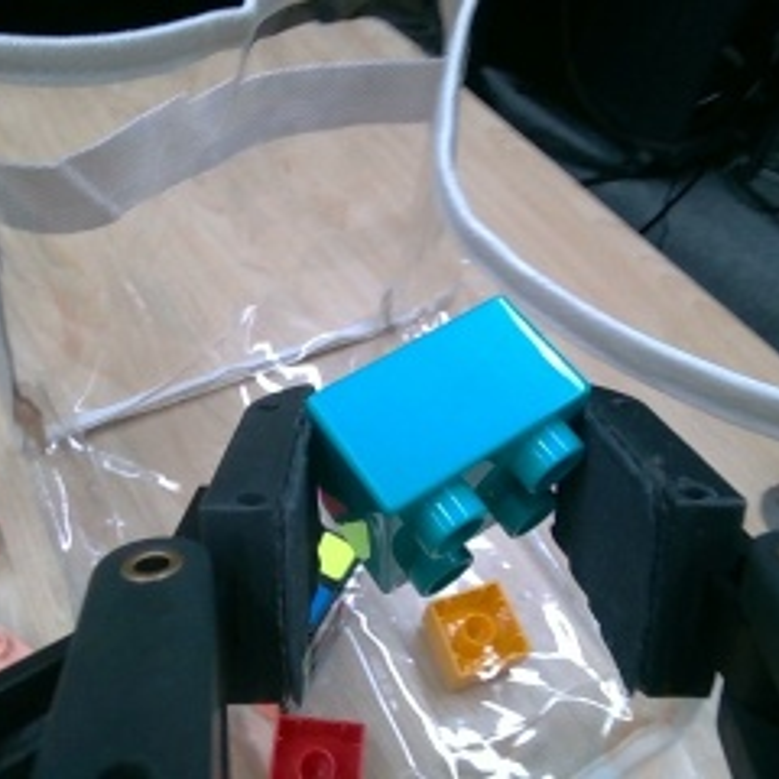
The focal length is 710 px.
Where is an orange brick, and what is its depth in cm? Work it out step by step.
Location: (475, 634)
Opposite edges: (434, 655), (515, 614)
Apparent size = √((515 - 434)² + (655 - 614)²) = 91 px
True size ≈ 3.6 cm
Distance from the camera = focal length · true size / apparent size = 710 · 3.6 / 91 = 28.1 cm
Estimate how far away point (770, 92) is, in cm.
170.3
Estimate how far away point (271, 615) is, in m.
0.068
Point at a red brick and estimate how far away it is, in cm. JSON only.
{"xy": [322, 748], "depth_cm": 24.6}
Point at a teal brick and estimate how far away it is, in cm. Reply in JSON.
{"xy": [449, 426], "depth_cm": 7.7}
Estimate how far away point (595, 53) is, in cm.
160.0
